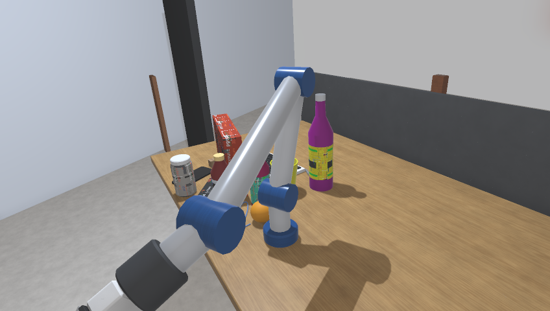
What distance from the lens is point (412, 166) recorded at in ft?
3.76

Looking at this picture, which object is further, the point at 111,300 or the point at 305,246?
the point at 305,246

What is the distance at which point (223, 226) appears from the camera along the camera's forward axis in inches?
16.98

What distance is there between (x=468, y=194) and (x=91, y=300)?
0.97m

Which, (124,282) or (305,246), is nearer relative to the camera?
(124,282)

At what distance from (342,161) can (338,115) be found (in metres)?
0.32

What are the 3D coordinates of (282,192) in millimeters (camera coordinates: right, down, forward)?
(17, 84, 732)

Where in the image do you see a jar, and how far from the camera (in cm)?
(183, 175), 101.2 cm

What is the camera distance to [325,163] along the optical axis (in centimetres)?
98.8

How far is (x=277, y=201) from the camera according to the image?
73.7cm

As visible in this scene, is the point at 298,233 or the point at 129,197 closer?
the point at 298,233

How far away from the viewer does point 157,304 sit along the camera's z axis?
0.41 meters

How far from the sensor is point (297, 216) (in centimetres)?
90.3

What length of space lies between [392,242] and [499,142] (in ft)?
1.42

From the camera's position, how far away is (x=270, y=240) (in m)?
0.78

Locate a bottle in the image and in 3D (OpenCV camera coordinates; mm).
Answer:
[320,148], at (137, -20, 968)

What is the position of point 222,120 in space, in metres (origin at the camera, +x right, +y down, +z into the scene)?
(-0.180, -0.122, 1.118)

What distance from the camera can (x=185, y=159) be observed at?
1.01 meters

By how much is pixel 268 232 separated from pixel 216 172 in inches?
9.51
